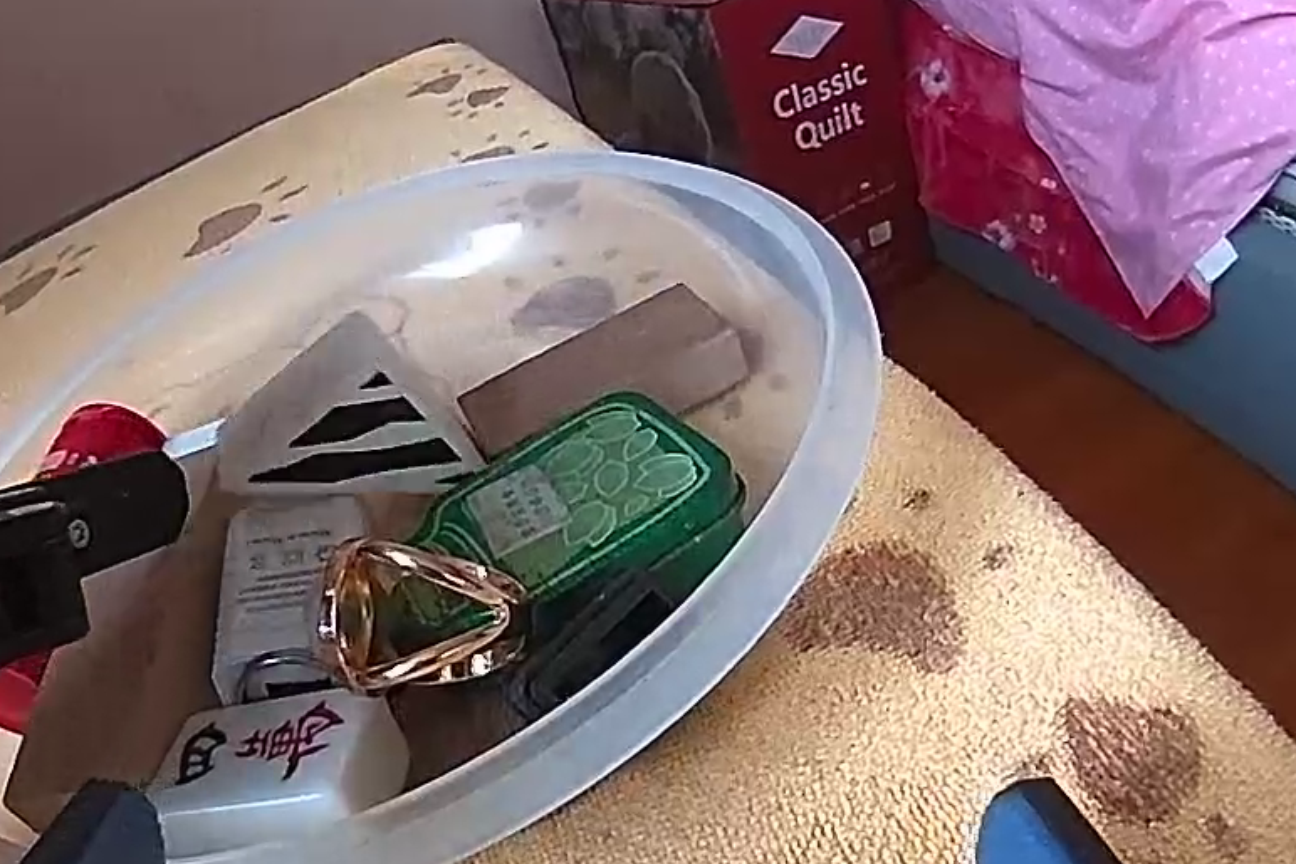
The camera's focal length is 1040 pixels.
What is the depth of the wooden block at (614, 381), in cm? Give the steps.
Physical size ≈ 6.0 cm
Edges: (485, 450), (727, 323)
Apparent size = √((727 - 485)² + (450 - 323)²) = 273 px
Distance from the camera = focal length × physical size / apparent size = 1040 × 6.0 / 273 = 22.9 cm
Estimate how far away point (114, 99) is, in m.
1.481
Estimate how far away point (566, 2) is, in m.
1.470
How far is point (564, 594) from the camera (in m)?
0.169
